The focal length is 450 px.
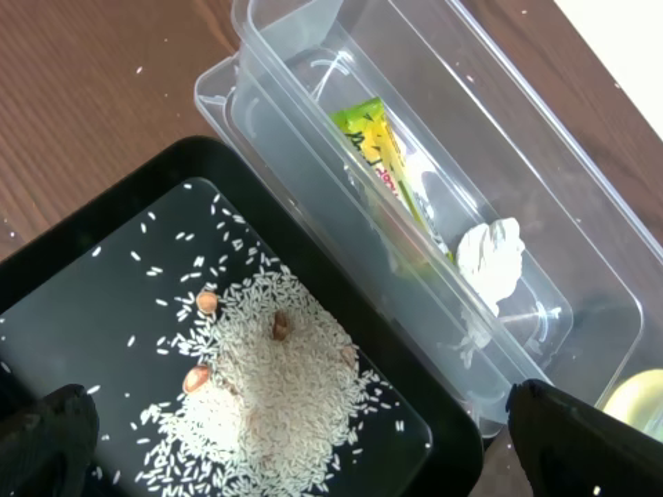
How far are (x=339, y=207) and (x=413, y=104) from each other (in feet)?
0.44

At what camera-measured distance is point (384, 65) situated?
1.182 feet

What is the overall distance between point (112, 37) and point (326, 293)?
0.23 metres

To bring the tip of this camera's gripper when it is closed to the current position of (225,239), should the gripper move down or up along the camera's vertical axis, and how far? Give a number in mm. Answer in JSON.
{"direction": "up", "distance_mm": 41}

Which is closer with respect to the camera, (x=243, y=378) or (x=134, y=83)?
(x=243, y=378)

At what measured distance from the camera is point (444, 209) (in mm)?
374

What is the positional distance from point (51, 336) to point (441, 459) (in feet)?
0.85

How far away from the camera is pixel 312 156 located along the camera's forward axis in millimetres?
270

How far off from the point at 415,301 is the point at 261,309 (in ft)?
0.33

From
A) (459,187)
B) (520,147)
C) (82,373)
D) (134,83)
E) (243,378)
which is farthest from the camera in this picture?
(459,187)

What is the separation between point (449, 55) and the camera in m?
0.32

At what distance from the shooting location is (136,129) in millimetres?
296

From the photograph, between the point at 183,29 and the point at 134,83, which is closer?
the point at 134,83

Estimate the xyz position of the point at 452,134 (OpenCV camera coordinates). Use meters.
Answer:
(0.095, -0.090, 0.363)

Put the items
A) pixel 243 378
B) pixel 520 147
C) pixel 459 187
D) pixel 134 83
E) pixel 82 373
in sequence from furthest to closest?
1. pixel 459 187
2. pixel 520 147
3. pixel 134 83
4. pixel 243 378
5. pixel 82 373

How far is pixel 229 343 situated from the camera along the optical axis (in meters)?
0.28

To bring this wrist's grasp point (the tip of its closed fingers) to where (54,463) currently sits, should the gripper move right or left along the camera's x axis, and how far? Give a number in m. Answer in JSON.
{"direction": "left", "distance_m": 0.043}

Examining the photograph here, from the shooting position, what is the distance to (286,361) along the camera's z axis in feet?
0.96

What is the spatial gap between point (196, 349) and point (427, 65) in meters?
0.26

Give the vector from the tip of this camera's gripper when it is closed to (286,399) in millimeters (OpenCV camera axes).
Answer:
(-22, 62, 191)

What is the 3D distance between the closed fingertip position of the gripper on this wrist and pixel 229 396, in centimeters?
19.5

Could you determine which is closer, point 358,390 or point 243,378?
point 243,378

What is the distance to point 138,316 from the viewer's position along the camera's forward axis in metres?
0.27

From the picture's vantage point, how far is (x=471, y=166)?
14.58 inches

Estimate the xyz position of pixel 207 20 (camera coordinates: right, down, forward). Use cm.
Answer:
(-9.5, -17.6, 33.9)

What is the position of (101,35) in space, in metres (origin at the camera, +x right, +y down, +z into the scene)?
(-0.162, -0.150, 0.303)

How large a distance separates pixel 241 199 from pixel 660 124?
1.601 feet
